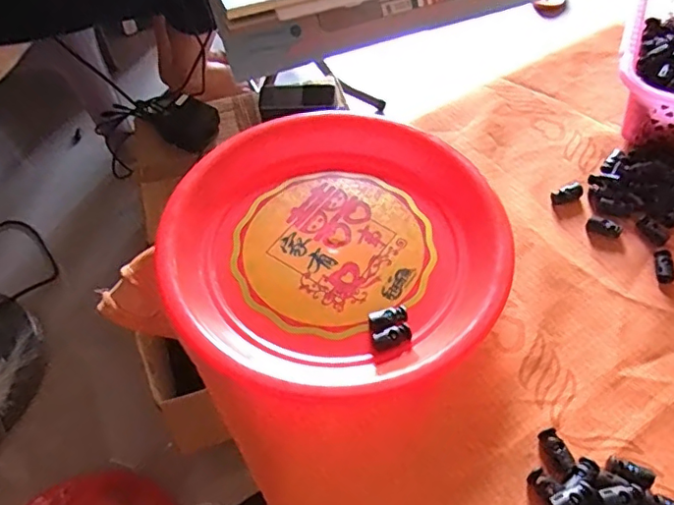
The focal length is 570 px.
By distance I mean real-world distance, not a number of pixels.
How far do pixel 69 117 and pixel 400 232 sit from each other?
1.028 metres

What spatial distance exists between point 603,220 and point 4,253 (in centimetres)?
106.8

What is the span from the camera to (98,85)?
1.176 m

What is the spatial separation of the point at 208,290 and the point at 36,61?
0.828m

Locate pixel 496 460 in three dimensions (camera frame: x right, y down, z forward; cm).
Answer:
(10.4, 13.5, 36.9)

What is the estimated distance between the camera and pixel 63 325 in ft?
3.478

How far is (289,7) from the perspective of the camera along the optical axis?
0.655 meters

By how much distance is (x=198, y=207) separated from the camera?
455mm

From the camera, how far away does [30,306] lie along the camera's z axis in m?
1.031

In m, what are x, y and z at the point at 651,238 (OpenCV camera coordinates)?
(0.261, -0.012, 0.470)

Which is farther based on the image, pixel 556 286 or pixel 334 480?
pixel 556 286

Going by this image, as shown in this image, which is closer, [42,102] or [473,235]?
[473,235]

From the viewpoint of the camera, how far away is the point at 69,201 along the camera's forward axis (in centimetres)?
115.5

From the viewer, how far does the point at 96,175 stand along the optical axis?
117.7 cm

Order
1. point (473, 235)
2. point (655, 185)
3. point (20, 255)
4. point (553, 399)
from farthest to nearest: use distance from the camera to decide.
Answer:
point (20, 255) → point (655, 185) → point (473, 235) → point (553, 399)

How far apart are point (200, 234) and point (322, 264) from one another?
100 mm

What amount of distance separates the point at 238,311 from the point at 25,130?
1.066 metres

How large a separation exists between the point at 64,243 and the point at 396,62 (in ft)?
2.588

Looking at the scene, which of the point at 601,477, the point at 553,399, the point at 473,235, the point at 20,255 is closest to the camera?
the point at 601,477

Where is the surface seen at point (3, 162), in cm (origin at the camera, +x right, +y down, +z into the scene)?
(-73.5, -19.8, 125.0)

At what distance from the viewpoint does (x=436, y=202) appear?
467mm

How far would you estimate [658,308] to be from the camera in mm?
435
